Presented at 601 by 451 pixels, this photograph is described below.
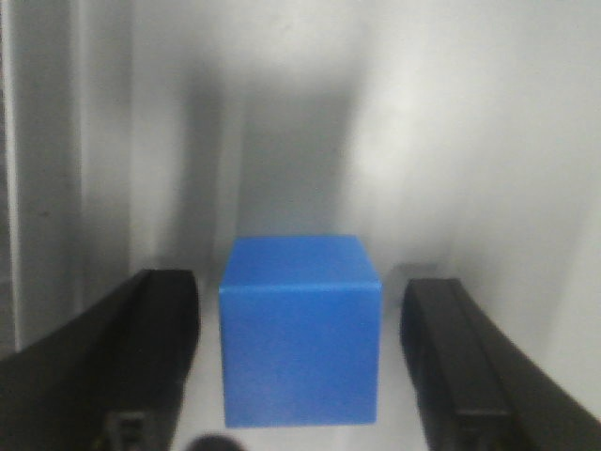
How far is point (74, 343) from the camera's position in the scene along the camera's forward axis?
79mm

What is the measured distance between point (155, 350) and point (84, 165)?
0.057 metres

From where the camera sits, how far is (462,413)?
0.248ft

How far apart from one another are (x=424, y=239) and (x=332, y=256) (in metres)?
0.032

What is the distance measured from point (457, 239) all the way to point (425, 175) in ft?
0.072

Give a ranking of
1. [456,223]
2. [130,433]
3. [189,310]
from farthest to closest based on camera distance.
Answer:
[456,223] → [189,310] → [130,433]

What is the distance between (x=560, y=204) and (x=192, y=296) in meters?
0.103

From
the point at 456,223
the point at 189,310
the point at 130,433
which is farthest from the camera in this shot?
the point at 456,223

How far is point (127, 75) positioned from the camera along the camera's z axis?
0.117 m

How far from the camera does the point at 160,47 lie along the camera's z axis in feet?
0.379

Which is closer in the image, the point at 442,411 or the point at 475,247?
the point at 442,411

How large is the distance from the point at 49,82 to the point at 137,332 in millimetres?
63

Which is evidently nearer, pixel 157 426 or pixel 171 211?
pixel 157 426

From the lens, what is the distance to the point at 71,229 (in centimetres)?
12.2

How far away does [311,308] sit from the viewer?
101mm

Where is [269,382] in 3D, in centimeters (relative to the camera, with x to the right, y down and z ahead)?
(-0.4, 4.0, 10.5)

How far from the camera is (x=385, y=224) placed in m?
0.130

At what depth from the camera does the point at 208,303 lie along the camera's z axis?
0.442 feet

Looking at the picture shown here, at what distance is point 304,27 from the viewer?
113 mm

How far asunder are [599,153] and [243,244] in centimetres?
10.0

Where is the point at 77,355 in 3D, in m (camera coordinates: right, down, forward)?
(-0.034, 0.024, 0.074)

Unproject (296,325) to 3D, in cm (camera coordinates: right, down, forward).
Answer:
(0.1, 2.6, 10.2)

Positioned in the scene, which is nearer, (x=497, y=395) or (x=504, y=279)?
(x=497, y=395)
